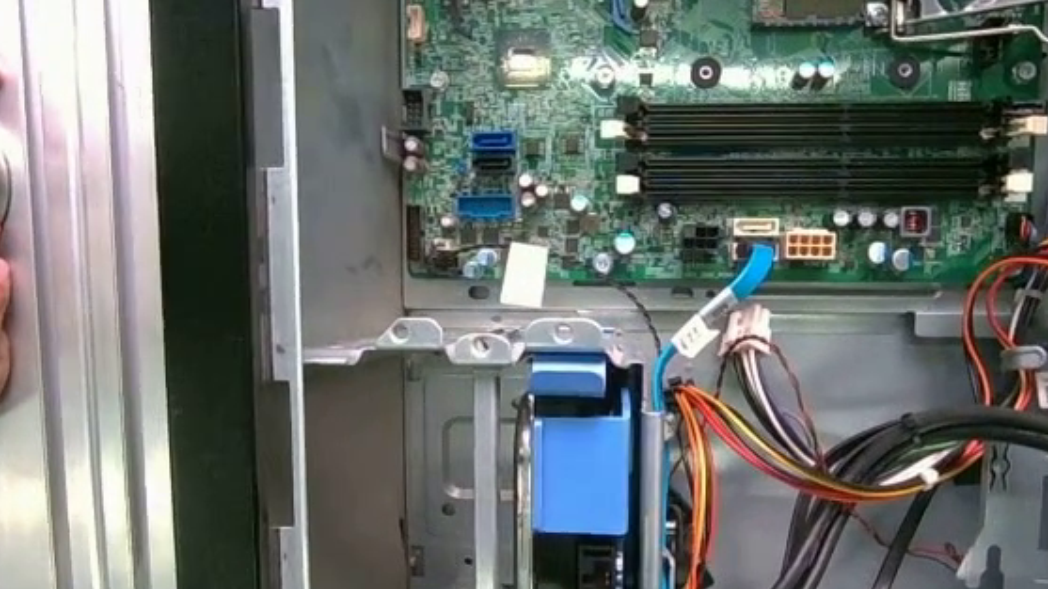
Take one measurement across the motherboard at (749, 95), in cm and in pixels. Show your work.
Real size ≈ 24.2 cm
Edge pixels: (403, 95), (1037, 95)
Apparent size = 1037 − 403 = 634 px
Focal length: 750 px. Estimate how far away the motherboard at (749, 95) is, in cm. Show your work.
Depth = focal length × real size / apparent size = 750 × 24.2 / 634 = 28.6 cm
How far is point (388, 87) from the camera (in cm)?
28.7
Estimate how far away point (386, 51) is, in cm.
28.4
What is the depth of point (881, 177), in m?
0.281
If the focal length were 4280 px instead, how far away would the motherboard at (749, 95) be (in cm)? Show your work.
Depth = focal length × real size / apparent size = 4280 × 24.2 / 634 = 163.4 cm
